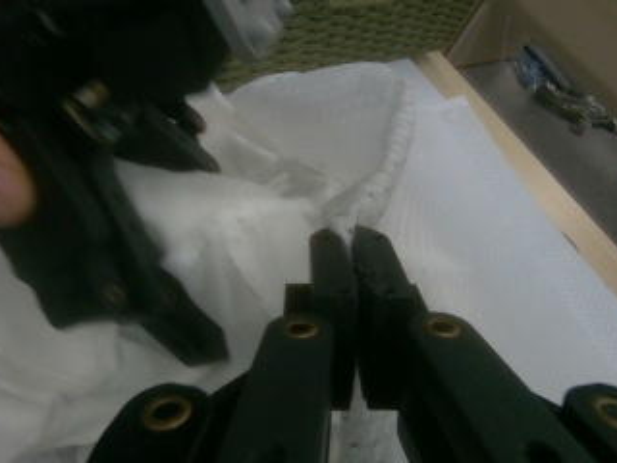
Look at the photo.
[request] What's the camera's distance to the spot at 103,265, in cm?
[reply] 11.8 cm
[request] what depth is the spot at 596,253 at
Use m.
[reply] 0.422 m
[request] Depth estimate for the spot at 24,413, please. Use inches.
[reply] 6.8 in
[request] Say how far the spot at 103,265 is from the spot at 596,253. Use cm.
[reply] 46.3 cm
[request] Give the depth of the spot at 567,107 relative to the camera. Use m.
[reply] 1.866 m
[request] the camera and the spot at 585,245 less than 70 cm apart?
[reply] Yes
